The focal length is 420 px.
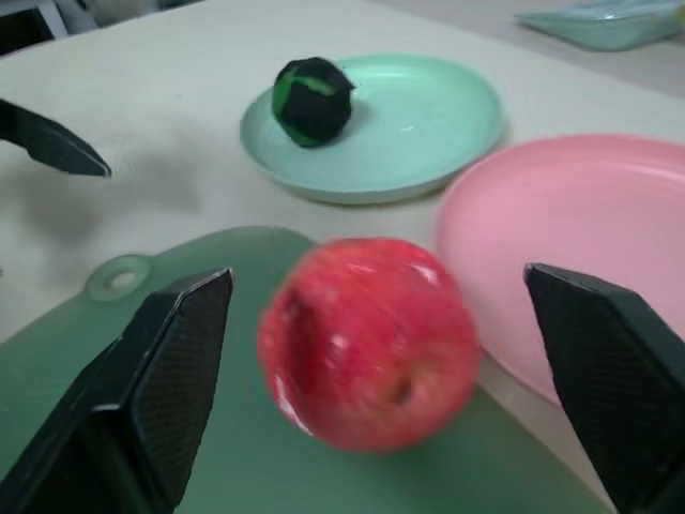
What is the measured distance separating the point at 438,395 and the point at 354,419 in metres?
0.024

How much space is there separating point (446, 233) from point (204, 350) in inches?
7.06

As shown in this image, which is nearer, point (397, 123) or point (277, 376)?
point (277, 376)

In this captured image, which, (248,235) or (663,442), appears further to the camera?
(248,235)

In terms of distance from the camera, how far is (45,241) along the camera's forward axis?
0.282 metres

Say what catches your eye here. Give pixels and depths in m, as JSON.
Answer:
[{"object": "apple", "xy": [369, 343], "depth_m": 0.105}]

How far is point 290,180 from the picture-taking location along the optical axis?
27.3 cm

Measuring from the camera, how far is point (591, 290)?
7.7 cm

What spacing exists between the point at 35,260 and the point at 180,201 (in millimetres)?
97

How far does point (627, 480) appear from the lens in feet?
0.220

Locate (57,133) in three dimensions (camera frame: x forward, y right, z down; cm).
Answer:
(21.9, -14.7, -6.5)

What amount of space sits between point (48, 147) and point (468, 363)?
0.760 ft

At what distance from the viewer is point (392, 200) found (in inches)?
10.60

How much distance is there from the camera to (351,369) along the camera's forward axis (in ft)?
0.337

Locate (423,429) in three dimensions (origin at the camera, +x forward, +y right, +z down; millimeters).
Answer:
(111, 23, 46)

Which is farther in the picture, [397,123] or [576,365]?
[397,123]

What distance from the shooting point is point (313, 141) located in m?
0.319

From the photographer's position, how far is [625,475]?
0.068 metres
